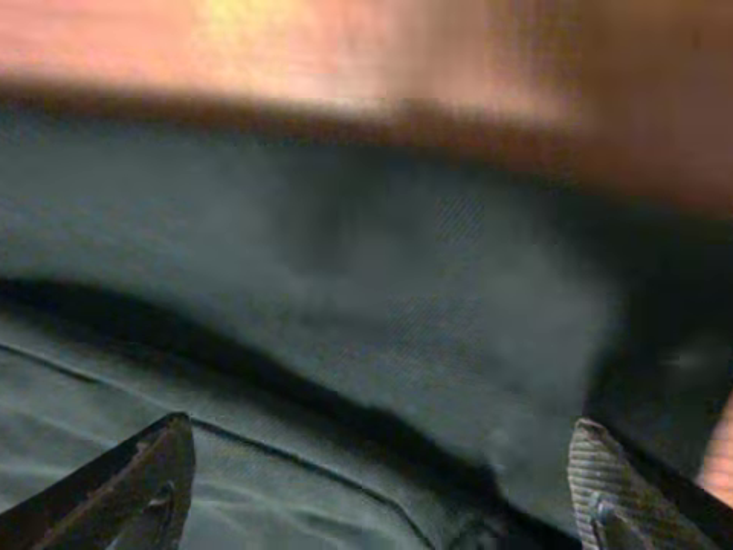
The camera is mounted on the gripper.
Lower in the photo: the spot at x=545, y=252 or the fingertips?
the fingertips
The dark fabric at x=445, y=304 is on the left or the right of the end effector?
right
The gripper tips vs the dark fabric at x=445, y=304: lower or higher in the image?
lower
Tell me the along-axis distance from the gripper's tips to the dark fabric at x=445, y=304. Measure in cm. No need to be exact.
3
